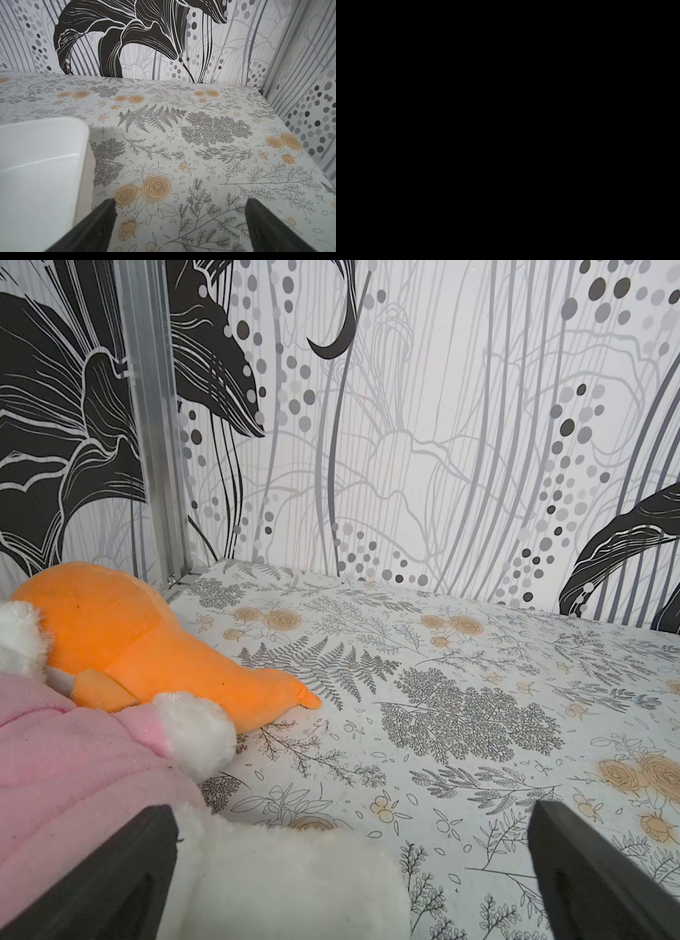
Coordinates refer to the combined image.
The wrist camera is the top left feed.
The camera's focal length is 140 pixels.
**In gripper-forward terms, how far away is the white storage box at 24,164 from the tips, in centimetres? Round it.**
10 centimetres.

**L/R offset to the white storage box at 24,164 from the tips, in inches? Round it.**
Left 9 inches.

